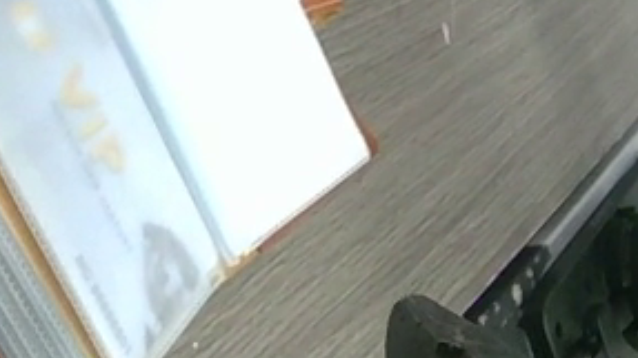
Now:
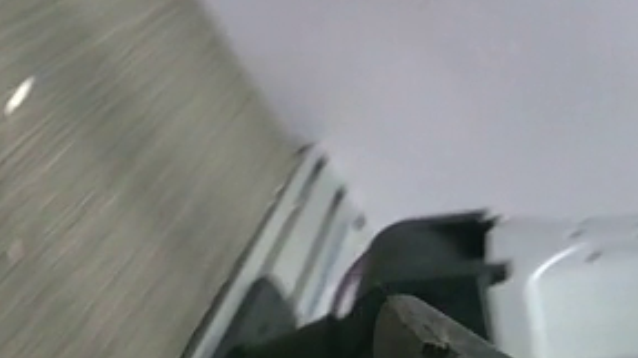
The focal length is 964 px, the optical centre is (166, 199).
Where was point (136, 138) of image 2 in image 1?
out of view
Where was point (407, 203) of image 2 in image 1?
out of view
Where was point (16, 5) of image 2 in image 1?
out of view
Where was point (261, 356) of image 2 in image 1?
out of view
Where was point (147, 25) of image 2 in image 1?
out of view
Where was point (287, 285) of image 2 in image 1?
out of view
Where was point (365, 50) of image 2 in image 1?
out of view
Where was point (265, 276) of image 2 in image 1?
out of view
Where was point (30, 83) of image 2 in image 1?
out of view
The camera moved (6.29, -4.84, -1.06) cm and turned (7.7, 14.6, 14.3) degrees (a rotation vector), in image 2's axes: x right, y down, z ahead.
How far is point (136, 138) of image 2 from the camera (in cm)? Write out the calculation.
In image 1: out of view, so can't triangulate
Depth by eye ≈ 53.9 cm
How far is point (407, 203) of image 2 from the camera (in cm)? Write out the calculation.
In image 1: out of view, so can't triangulate
Depth by eye ≈ 76.1 cm
